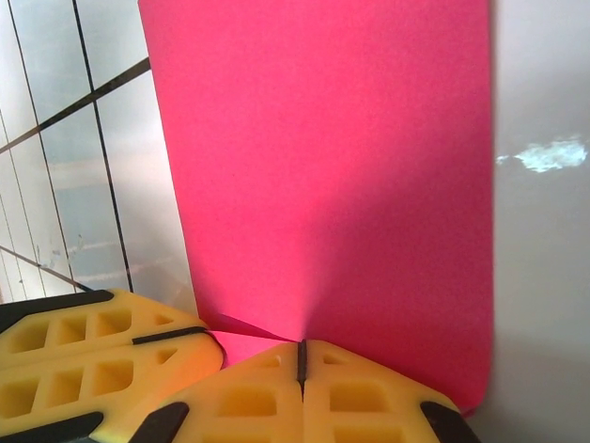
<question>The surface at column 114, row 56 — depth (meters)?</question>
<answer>Approximately 0.139 m.</answer>
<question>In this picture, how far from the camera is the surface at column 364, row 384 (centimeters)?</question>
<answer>Approximately 6.9 cm.</answer>
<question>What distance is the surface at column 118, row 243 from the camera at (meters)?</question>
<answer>Approximately 0.172 m.</answer>
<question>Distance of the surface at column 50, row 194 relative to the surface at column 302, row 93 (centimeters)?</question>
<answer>Approximately 22.7 cm.</answer>
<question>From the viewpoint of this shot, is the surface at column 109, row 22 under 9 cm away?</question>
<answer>No.</answer>
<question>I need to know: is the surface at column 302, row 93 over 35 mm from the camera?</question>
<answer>Yes.</answer>
